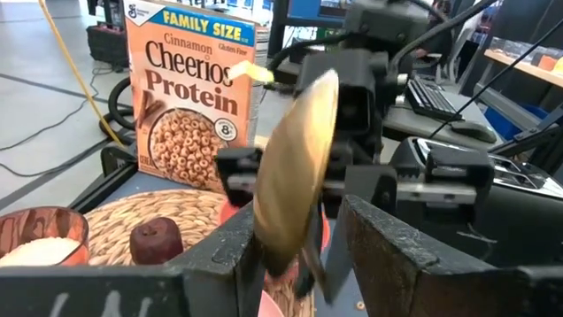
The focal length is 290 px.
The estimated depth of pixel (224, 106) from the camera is 454 millimeters.
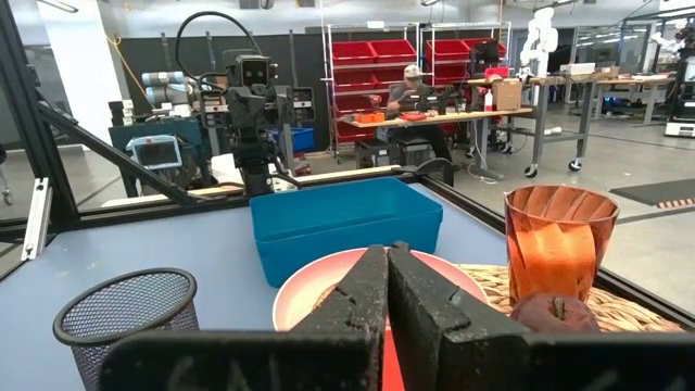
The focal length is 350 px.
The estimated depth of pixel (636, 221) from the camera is 2396 millimeters.
